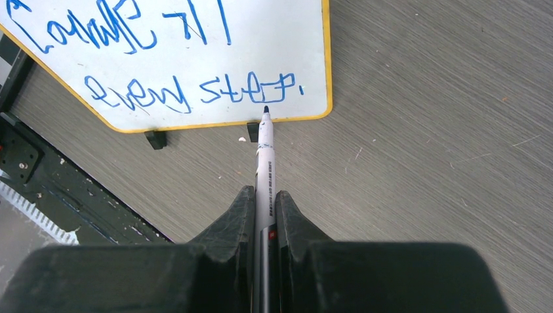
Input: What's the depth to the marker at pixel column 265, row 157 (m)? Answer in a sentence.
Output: From the lens, the marker at pixel column 265, row 157 is about 0.146 m away.
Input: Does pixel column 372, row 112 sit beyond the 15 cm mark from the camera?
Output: Yep.
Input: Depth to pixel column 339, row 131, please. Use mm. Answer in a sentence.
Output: The estimated depth of pixel column 339, row 131 from the camera is 363 mm.
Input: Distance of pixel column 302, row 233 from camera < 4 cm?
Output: Nope.
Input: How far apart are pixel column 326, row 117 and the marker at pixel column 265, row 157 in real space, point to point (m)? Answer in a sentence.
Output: As the crow flies, pixel column 326, row 117 to the marker at pixel column 265, row 157 is 0.235 m.
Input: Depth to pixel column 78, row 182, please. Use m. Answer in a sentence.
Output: From where the picture was taken, pixel column 78, row 182 is about 0.442 m away.
